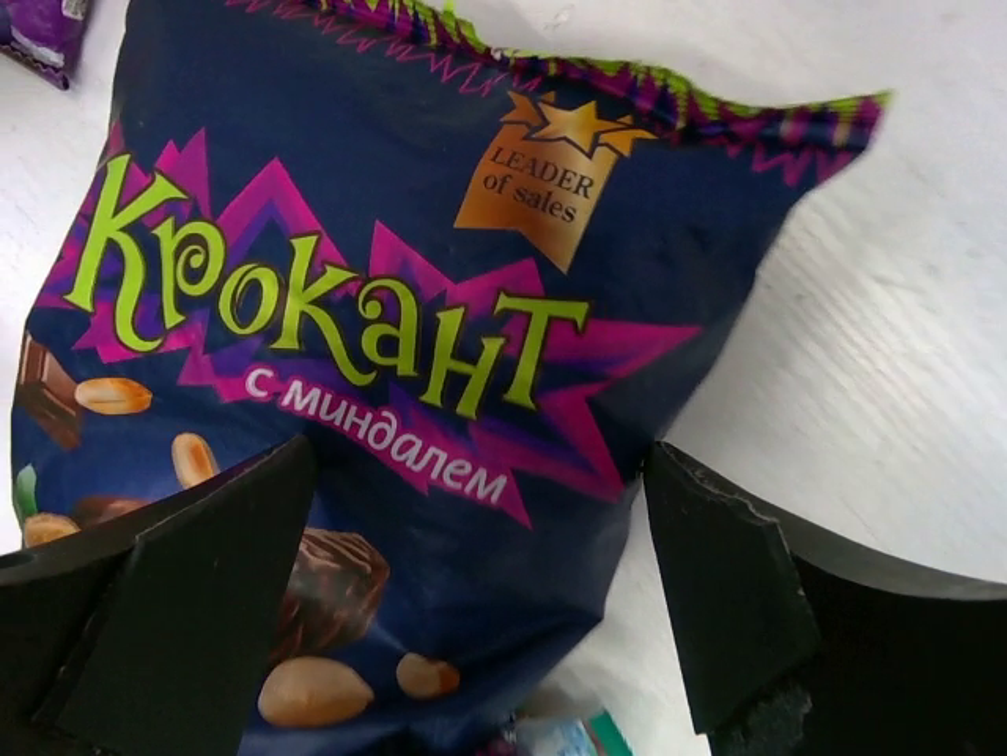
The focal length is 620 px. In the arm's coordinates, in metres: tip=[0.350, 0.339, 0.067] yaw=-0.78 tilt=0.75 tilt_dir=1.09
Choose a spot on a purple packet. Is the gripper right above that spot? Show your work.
Purple packet: at (40, 30)
Spot straight below the gripper: (477, 455)
Gap right in the picture ≈ -0.156 m
Gap up in the picture ≈ 0.118 m
Picture right, in the arm's axes = (cos(yaw), sin(yaw)) = (cos(-0.78), sin(-0.78)) = (0.711, -0.703)
Picture up, in the arm's axes = (-sin(yaw), cos(yaw)) = (0.703, 0.711)
Move = gap right × picture right + gap up × picture up = -0.156 × (0.711, -0.703) + 0.118 × (0.703, 0.711) = (-0.028, 0.194) m
Target = tip + move = (0.350, 0.339) + (-0.028, 0.194) = (0.322, 0.533) m
Distance to move = √((-0.028)² + 0.194²) = 0.196 m
Lined up (within 0.02 m)? 0.196 ≥ 0.02, so no
